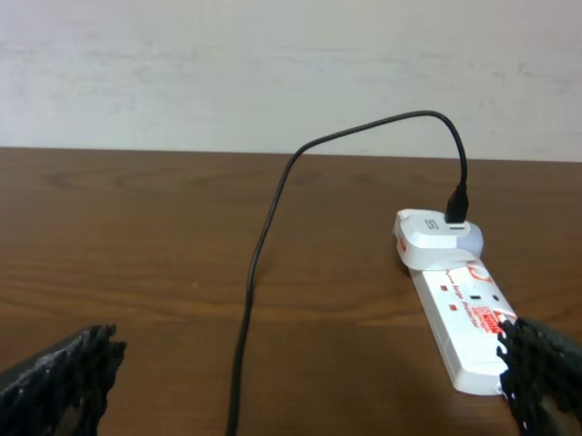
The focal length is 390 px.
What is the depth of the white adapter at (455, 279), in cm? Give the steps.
Physical size ≈ 15.2 cm
Opposite edges: (427, 211), (500, 388)
Size in the image = √((500 − 427)² + (388 − 211)²) = 191 px
Depth = focal length × physical size / size in the image = 390 × 15.2 / 191 = 31.0 cm
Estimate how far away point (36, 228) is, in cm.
43.0
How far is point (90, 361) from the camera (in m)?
0.087
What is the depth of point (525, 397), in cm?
8.0
